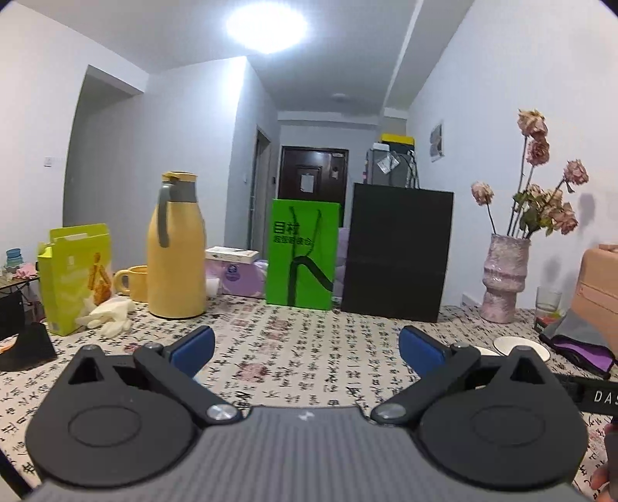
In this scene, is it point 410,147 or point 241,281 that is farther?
point 410,147

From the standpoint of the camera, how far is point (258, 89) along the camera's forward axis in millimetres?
3495

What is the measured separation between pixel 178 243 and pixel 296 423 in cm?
58.8

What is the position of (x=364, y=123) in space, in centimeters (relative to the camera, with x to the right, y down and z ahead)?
(102.1, -237.9, 469.4)

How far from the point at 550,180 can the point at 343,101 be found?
3918 mm

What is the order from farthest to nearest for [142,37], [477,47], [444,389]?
[142,37]
[477,47]
[444,389]

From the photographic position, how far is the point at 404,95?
322.5 centimetres

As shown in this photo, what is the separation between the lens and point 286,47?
8.498ft

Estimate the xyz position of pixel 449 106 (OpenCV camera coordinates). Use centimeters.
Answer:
(121.4, -129.0, 201.6)

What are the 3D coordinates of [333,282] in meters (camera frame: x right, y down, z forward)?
(0.075, 0.074, 0.837)

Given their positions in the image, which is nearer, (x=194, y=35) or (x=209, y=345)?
(x=209, y=345)

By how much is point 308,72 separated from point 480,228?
2996 mm

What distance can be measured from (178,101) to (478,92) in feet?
10.429

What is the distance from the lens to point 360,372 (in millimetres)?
451

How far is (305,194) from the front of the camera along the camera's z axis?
17.258ft

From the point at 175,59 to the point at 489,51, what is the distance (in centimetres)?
336.7

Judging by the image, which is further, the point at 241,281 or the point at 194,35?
the point at 194,35

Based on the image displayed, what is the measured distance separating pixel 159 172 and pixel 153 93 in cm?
115.0

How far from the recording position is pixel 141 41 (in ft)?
6.967

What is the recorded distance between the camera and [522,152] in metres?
1.050

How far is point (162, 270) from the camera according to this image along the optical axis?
57.1 centimetres

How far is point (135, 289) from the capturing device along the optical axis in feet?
2.181

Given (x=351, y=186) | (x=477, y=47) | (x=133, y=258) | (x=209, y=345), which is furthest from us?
(x=351, y=186)
